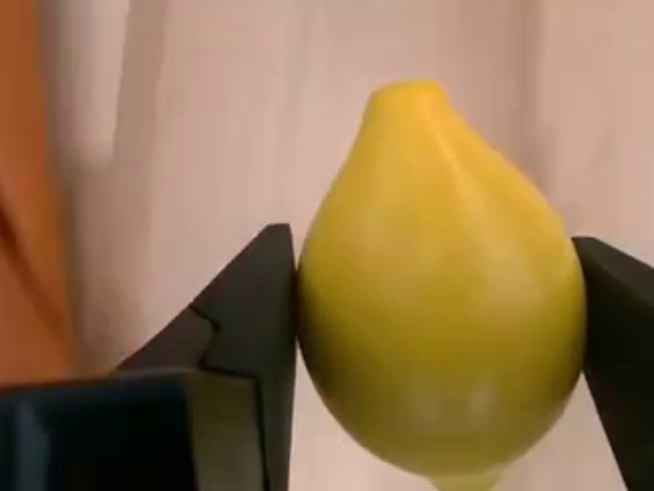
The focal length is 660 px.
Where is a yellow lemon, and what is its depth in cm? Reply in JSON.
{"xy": [437, 276], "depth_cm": 8.5}
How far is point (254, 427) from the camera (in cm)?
6.6
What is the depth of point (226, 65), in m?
0.219
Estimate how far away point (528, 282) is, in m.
0.088
